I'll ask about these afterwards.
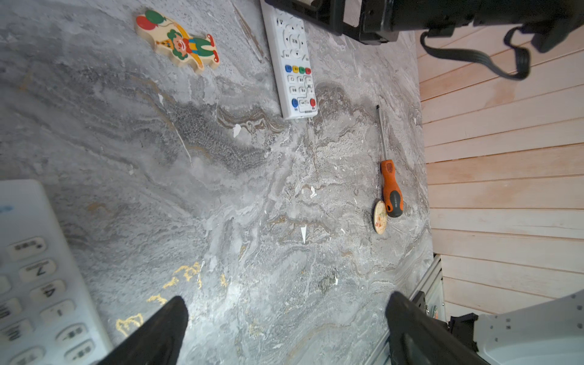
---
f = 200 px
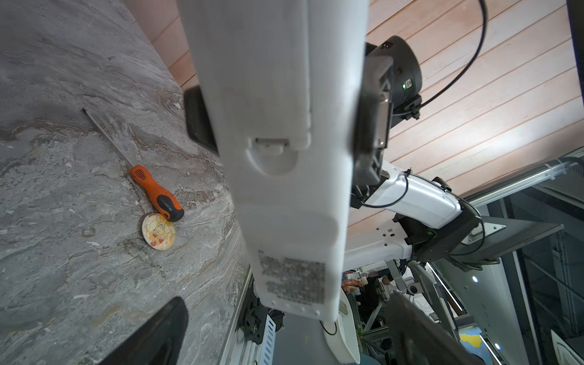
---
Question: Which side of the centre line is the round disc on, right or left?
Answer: Left

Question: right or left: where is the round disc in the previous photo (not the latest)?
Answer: Right

